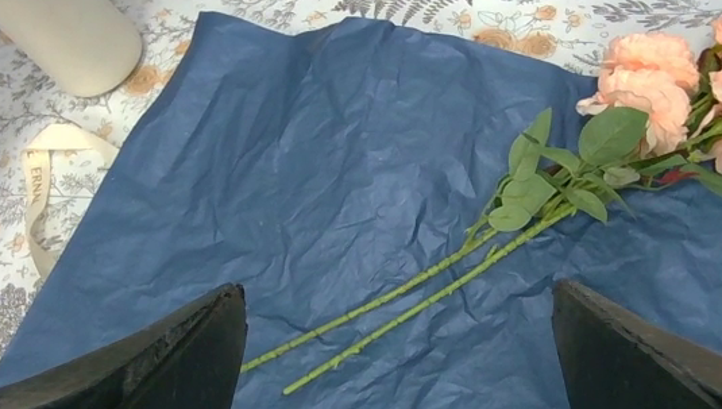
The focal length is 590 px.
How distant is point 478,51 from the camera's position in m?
0.466

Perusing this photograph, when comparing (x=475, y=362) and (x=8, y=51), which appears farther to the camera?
(x=8, y=51)

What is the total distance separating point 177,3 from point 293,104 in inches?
10.34

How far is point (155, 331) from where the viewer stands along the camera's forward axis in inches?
4.30

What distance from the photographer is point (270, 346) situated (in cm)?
44.0

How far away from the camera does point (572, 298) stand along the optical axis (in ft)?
0.416

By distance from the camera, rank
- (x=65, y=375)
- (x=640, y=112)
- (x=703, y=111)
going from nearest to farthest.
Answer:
(x=65, y=375)
(x=640, y=112)
(x=703, y=111)

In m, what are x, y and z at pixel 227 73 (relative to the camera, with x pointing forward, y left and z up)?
(0.559, 0.124, 0.122)

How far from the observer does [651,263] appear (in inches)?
15.21

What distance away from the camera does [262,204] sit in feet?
1.576

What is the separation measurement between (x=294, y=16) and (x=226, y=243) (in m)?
0.252

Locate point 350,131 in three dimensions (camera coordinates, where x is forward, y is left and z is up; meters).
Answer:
(0.461, 0.008, 0.057)

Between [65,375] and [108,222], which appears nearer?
[65,375]

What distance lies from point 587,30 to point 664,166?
0.186 metres

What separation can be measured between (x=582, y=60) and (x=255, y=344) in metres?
0.351

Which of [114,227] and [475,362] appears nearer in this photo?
[475,362]

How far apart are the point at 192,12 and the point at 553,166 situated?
1.454 feet

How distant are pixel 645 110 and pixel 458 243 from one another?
6.16 inches

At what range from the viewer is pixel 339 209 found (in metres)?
0.451

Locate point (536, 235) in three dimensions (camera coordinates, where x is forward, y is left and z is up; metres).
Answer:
(0.406, -0.125, -0.022)

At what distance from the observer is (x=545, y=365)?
1.233ft

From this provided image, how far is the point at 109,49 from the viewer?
599mm

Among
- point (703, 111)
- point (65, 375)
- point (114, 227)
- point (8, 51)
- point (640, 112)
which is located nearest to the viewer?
point (65, 375)
